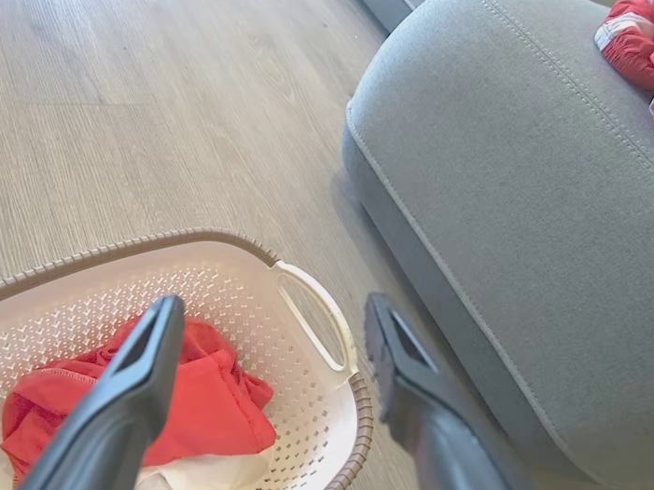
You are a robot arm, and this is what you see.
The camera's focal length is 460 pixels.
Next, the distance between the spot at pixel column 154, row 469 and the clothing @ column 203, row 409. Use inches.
2.3 in.
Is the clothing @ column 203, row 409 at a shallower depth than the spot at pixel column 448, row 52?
Yes.
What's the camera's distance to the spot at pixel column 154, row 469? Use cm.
34.2 cm.
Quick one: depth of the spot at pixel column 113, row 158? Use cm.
56.5 cm.
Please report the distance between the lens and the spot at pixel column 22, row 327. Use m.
0.303 m.
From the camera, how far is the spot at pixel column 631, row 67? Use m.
0.442 m.
